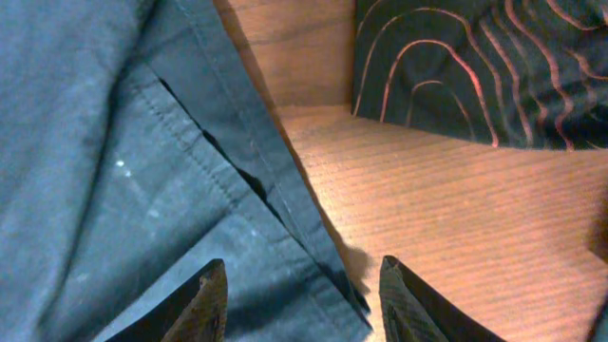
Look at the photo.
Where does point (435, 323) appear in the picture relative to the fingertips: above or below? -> below
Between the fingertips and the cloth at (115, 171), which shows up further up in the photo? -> the cloth at (115, 171)
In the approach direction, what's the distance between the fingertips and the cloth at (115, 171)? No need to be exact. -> 0.07 m
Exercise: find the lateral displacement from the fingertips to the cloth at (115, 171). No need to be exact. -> 0.10 m to the left
